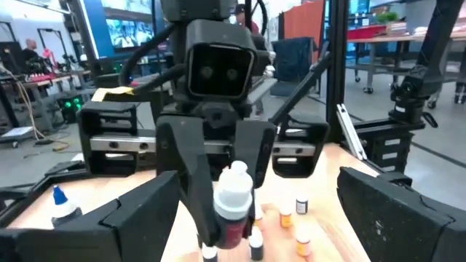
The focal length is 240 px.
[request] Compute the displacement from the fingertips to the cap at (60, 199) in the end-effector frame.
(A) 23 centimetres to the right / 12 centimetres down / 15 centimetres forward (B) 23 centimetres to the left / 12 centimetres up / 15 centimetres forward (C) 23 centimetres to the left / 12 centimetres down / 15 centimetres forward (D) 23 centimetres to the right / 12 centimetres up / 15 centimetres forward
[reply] C
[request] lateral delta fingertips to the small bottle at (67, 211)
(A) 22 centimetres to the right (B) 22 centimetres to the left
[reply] B
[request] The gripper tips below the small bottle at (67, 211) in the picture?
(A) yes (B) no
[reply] B
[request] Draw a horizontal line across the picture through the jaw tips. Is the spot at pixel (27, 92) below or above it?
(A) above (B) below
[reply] A
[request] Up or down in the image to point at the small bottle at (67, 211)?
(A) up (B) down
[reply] B
